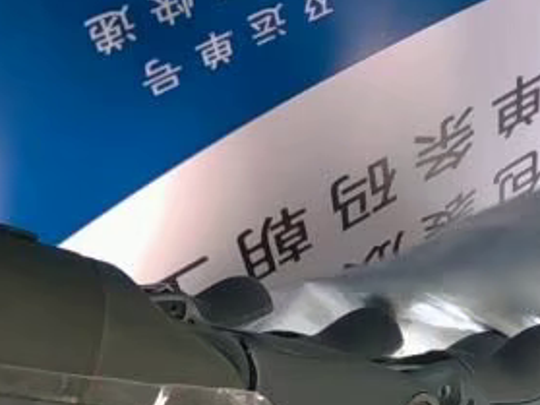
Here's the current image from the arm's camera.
1. Need depth of the spot at pixel (467, 196) from the camera.
39.3 cm
2. Checking: how far is the spot at pixel (134, 155) from my camera right now?
28.2 cm
3. Need depth of the spot at pixel (64, 216) from the camera.
28.2 cm
4. What is the depth value of the spot at pixel (380, 196)?
35.8 cm
5. What's the distance to the spot at pixel (182, 216) from the camera position?
30.8 cm
